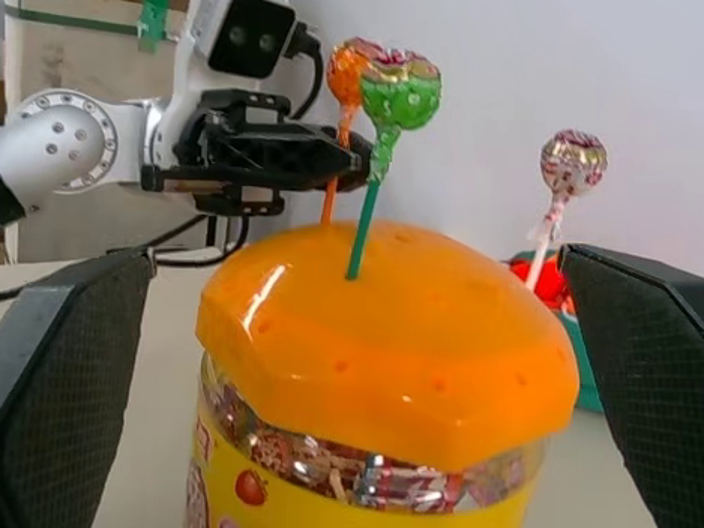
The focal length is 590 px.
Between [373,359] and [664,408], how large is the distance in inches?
4.79

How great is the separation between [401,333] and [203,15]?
0.190 meters

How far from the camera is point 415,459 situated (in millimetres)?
189

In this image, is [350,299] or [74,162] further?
[74,162]

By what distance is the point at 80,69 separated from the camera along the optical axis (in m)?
0.924

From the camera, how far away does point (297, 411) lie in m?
0.197

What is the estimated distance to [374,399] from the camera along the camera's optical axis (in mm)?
188

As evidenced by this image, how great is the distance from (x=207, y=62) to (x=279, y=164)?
6.8 centimetres

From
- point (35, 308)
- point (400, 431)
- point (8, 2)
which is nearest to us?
point (35, 308)

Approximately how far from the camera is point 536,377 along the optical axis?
197 mm

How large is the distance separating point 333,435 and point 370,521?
0.033 meters

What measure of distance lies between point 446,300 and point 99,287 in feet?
0.496

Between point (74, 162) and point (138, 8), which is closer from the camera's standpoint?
point (74, 162)

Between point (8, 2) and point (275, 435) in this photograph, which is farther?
point (8, 2)

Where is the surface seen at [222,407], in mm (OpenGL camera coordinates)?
(-49, -54, -225)

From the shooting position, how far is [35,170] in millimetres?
302

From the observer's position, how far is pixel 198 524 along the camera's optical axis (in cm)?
25.4

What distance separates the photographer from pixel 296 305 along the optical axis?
0.706ft

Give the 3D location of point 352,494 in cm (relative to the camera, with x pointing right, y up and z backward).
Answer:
(0.0, -7.6, -19.8)

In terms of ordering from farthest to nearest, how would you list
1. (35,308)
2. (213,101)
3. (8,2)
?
(8,2), (213,101), (35,308)

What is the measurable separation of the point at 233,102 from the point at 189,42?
1.65 inches

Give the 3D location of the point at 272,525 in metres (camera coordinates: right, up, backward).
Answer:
(-0.029, -0.094, -0.216)

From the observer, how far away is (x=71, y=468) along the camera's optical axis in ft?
0.226
